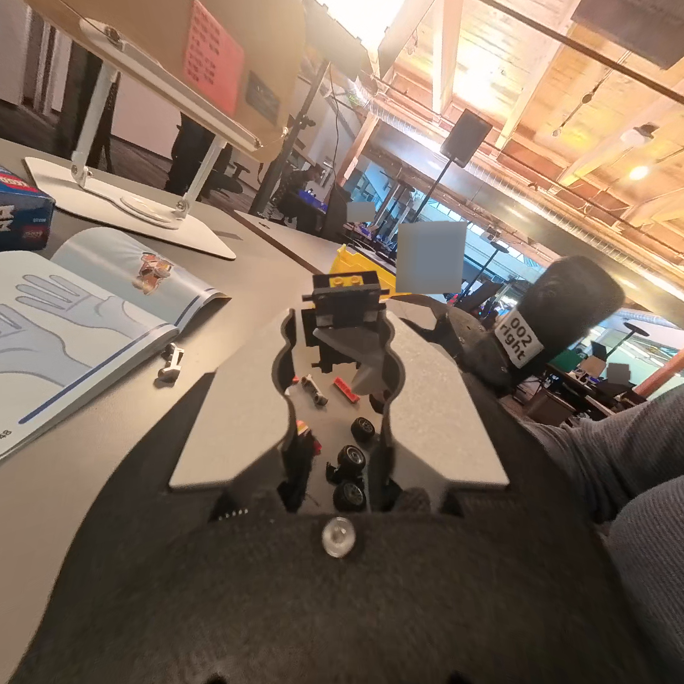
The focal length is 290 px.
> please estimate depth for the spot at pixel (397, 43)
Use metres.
0.702 m
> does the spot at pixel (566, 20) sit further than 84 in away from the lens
yes
